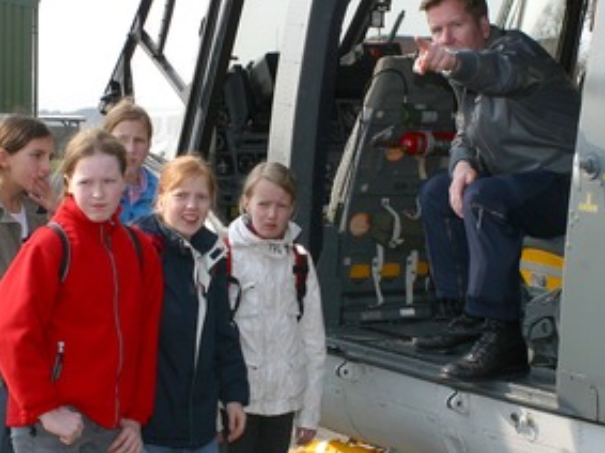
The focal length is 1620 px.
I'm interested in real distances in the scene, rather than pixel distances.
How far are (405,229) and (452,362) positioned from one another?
119 centimetres

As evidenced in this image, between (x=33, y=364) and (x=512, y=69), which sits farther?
(x=512, y=69)

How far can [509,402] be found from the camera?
18.2 ft

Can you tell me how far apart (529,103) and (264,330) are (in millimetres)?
1422

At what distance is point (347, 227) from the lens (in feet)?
22.7

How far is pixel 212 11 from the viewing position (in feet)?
23.5

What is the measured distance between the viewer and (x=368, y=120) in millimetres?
6740

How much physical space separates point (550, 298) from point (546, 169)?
1.87 feet

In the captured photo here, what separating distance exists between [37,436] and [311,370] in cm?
119

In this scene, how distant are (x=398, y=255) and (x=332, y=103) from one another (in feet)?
2.60

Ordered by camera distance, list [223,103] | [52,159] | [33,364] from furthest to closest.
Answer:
1. [223,103]
2. [52,159]
3. [33,364]

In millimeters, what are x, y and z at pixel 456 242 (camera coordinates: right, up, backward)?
(610, -64, -6419)

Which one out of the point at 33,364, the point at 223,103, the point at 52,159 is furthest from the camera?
the point at 223,103

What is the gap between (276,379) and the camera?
18.1 feet

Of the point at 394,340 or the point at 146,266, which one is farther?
the point at 394,340

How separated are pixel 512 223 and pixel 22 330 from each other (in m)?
2.03

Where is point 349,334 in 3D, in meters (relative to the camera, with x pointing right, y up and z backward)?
(0.19, -0.44, -6.63)

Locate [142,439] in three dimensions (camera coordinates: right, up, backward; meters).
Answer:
(-0.50, -0.66, -5.03)

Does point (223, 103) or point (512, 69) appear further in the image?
point (223, 103)

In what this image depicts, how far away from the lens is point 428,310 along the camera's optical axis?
7.19 meters

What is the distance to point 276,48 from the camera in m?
7.15

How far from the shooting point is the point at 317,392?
5631mm

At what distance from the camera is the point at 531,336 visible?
631cm
